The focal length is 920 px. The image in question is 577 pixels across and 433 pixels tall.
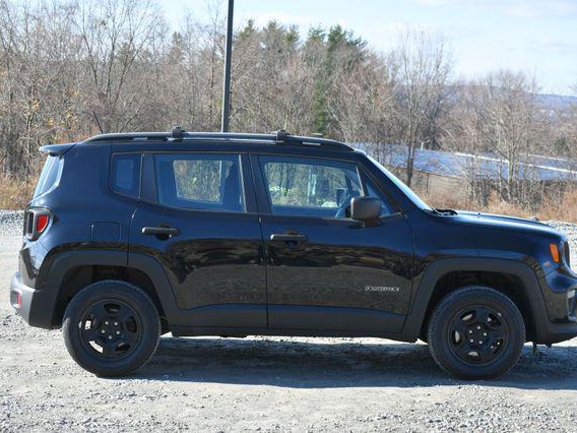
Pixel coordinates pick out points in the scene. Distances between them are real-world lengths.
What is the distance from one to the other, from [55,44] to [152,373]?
32312mm

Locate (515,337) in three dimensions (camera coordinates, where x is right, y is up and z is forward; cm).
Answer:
(173, -92, 695)

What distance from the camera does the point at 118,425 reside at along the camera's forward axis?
559cm

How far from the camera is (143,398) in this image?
20.6 ft

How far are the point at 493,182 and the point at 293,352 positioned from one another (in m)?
42.9

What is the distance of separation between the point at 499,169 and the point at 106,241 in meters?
44.9

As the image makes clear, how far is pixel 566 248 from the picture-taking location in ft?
24.0

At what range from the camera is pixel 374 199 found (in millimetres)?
6857

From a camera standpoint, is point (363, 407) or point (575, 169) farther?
point (575, 169)

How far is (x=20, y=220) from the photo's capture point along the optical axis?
20.1 meters

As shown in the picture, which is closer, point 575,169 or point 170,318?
point 170,318

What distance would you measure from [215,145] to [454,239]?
1.97 meters

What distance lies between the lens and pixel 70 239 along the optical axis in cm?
691

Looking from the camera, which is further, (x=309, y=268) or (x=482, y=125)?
(x=482, y=125)

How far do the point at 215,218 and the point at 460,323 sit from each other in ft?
6.67

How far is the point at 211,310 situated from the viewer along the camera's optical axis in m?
6.93

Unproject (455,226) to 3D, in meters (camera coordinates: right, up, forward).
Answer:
(1.28, -0.07, 7.02)

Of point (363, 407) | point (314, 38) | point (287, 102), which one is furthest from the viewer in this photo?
point (314, 38)

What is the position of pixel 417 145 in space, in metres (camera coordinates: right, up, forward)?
(7.53, 4.14, 53.70)

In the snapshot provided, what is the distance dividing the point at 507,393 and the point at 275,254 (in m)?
1.96

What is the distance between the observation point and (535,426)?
5.69 metres

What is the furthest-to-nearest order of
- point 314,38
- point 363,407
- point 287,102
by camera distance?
point 314,38, point 287,102, point 363,407

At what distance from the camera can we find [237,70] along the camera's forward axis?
42310 millimetres
